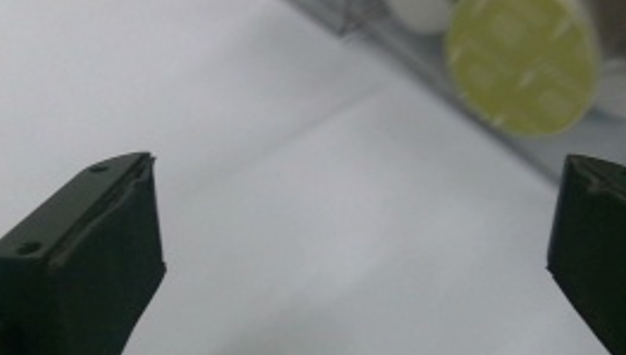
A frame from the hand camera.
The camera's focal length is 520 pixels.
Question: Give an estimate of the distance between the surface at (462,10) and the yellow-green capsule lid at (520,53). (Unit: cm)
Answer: 2.3

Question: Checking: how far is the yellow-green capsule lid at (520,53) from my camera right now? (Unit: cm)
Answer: 15.9

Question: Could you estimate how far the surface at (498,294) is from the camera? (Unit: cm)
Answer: 15.4

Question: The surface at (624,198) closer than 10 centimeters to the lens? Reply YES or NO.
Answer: YES

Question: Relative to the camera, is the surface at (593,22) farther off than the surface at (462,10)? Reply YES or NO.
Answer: NO

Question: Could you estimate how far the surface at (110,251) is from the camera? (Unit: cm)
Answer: 8.4

